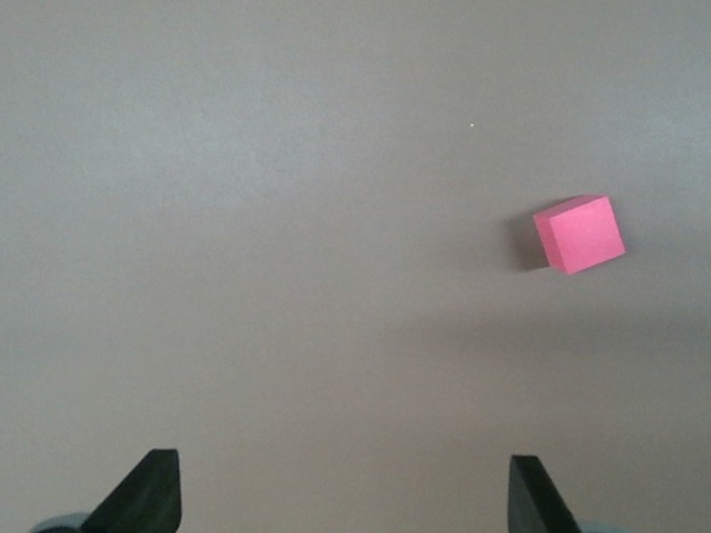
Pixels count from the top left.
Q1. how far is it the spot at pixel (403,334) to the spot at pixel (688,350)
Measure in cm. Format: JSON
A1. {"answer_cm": 31.4}

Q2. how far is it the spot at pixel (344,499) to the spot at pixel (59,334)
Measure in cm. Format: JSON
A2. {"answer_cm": 37.2}

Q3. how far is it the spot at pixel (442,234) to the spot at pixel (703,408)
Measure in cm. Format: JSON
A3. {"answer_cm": 35.2}

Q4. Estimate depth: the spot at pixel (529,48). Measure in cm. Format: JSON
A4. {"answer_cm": 56.3}

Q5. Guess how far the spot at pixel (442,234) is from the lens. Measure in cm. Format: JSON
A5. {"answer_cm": 59.4}

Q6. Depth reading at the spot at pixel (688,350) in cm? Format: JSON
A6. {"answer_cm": 59.5}

